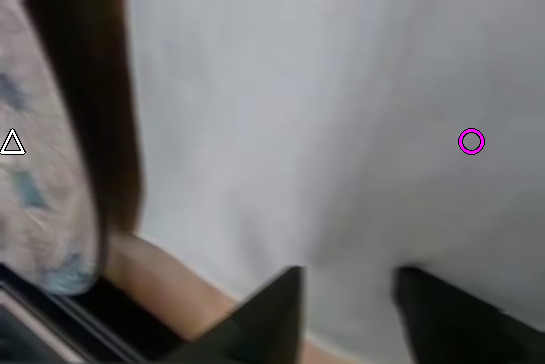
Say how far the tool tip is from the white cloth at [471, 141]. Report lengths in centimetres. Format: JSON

{"result_cm": 5.1}

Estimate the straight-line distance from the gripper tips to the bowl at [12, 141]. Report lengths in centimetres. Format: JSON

{"result_cm": 18.7}

